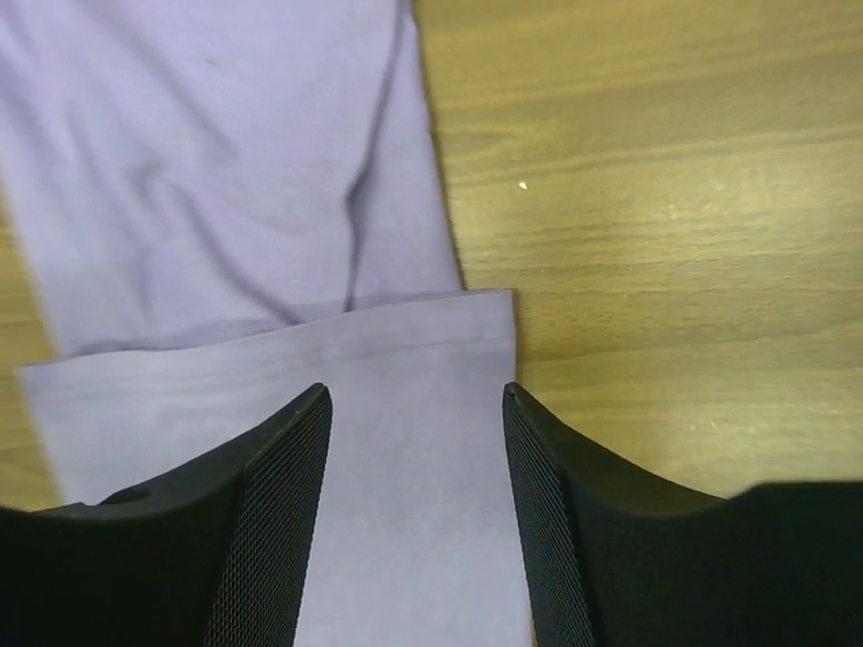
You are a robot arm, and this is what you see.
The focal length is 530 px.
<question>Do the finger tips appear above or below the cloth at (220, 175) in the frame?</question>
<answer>The finger tips appear below the cloth at (220, 175) in the frame.</answer>
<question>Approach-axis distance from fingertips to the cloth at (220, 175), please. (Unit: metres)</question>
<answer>Approx. 0.131 m.</answer>
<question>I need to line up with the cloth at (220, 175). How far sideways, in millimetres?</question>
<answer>Around 93 mm left.</answer>
